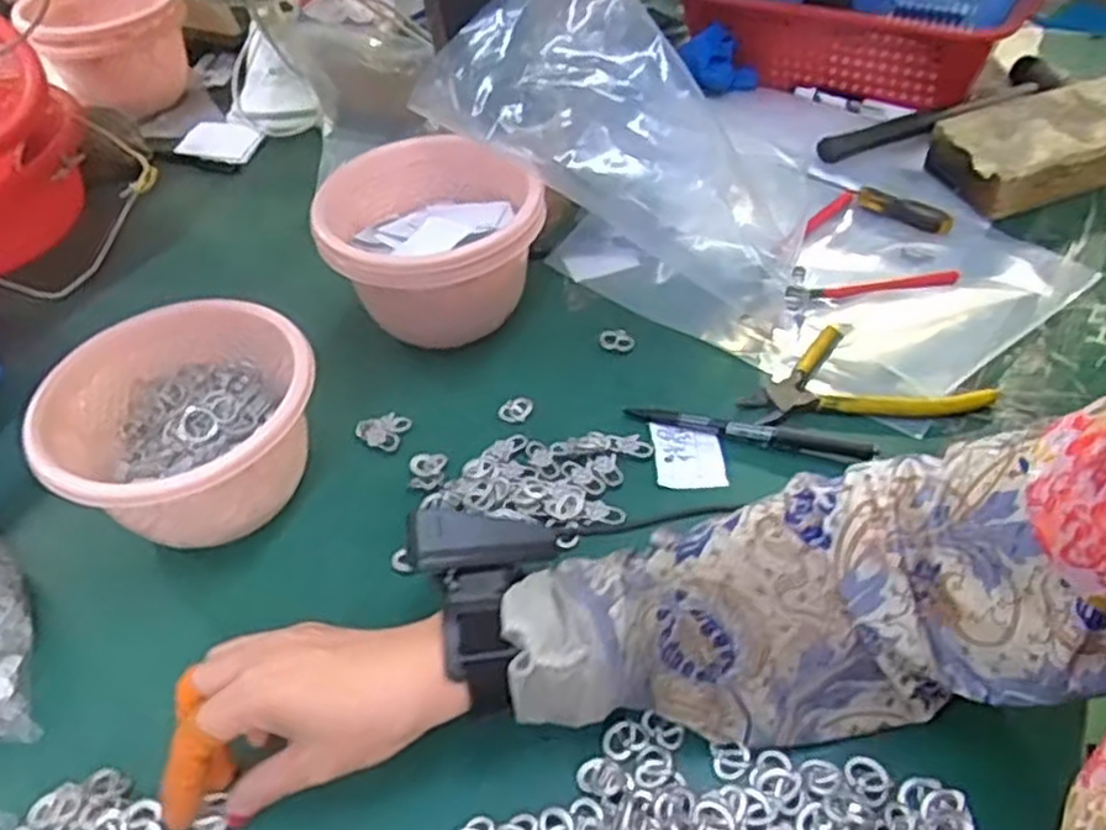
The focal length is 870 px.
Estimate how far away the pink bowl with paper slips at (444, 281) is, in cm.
60.7
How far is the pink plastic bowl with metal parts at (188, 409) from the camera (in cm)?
50.3
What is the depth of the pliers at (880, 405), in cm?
56.0
